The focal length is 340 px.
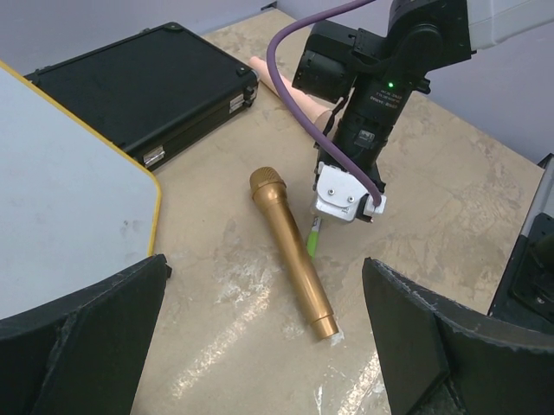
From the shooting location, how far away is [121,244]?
35.1cm

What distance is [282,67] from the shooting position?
2.264 feet

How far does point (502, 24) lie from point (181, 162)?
402 mm

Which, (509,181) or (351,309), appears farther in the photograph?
(509,181)

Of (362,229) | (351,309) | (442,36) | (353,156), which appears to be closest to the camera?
(442,36)

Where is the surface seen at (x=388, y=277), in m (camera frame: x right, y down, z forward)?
(0.038, 0.024, 0.120)

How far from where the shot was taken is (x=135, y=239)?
0.370m

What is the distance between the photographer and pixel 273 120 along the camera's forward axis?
0.585m

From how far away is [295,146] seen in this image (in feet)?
1.833

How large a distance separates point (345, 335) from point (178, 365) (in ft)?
0.613

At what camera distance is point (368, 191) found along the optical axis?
28.8 cm

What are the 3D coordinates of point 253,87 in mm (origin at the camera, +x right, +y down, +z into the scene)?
(-49, -204, 560)

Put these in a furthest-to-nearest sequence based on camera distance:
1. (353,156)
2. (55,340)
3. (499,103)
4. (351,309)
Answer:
(499,103), (351,309), (353,156), (55,340)

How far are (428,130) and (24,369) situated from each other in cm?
70.6

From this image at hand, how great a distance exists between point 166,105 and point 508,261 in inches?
21.80

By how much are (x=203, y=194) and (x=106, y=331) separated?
38.1 cm

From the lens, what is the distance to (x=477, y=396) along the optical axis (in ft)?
0.229

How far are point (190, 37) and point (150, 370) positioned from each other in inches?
20.46

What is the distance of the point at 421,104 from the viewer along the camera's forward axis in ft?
2.322

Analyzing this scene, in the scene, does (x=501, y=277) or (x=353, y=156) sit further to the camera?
(x=501, y=277)

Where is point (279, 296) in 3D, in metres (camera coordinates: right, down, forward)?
(-0.004, 0.103, 0.404)

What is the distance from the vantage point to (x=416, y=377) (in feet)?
0.307
